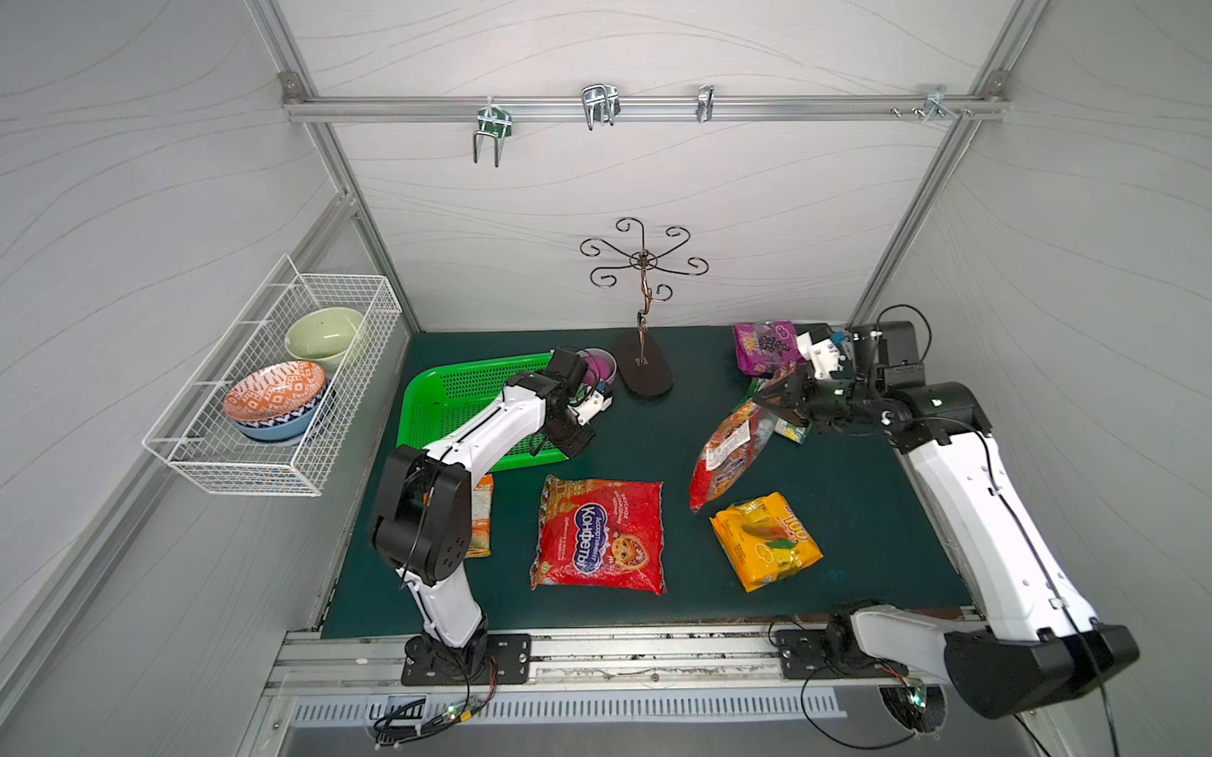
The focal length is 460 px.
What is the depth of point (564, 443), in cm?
81.3
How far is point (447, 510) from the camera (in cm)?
46.8
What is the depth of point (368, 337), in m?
0.718
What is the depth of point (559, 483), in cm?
92.1
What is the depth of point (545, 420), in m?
0.656
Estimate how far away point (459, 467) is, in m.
0.492
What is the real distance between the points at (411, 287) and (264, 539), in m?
0.644
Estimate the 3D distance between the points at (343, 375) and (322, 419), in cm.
7.2
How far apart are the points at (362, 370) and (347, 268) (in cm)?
38.5
